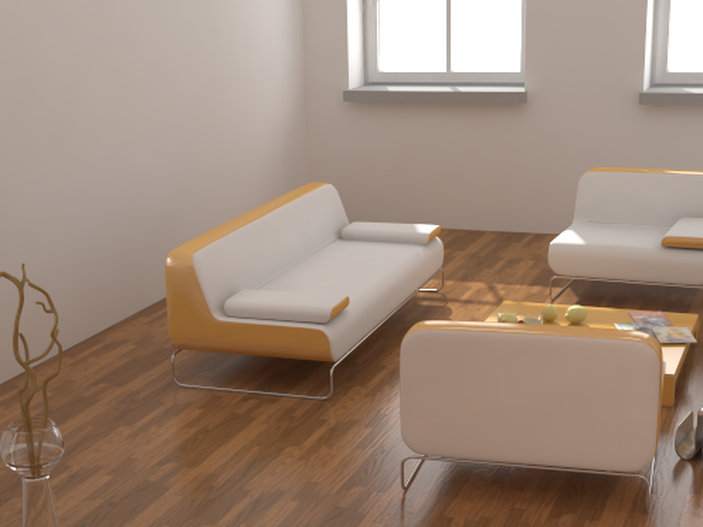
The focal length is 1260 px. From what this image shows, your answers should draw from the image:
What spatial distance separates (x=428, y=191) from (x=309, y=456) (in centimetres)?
451

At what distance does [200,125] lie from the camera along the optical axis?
7.91 m

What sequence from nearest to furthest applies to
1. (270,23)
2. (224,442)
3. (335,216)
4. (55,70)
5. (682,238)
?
(224,442), (55,70), (682,238), (335,216), (270,23)

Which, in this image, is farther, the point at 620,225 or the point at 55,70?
the point at 620,225

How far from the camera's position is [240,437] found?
5291 millimetres

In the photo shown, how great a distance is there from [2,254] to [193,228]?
2.00 metres

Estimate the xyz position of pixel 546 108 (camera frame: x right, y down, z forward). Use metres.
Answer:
(1.35, -1.07, 8.87)

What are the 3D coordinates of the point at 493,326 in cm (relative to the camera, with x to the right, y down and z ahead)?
(50, 23, 447)

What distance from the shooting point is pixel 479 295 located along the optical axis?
746cm

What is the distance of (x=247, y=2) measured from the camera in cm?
845

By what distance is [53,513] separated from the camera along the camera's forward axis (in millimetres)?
4001

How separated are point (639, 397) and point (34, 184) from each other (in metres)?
3.32

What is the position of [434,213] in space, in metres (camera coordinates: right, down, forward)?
(0.61, -0.37, 9.33)

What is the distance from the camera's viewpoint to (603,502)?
4574 mm

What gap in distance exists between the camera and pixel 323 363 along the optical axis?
626cm

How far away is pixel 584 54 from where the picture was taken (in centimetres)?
871

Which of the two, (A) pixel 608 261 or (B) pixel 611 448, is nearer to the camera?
(B) pixel 611 448

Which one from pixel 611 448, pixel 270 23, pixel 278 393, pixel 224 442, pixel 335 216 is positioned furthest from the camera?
pixel 270 23

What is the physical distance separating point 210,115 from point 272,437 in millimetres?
3270

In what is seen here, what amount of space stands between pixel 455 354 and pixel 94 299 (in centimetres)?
295

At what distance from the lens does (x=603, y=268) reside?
708 cm

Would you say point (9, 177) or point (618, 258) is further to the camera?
point (618, 258)

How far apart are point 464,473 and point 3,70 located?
9.62 ft
